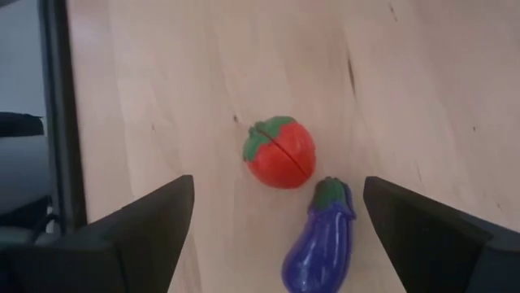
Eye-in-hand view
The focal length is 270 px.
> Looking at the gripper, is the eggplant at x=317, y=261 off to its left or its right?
Should be right.
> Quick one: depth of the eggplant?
Depth: 0.144 m.
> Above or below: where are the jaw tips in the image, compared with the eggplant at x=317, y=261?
In the image, the jaw tips are above the eggplant at x=317, y=261.
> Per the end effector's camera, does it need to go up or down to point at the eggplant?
Shift down, then it points at the eggplant.
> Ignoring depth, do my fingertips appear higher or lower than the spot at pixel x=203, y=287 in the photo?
In the photo, the fingertips appear higher than the spot at pixel x=203, y=287.
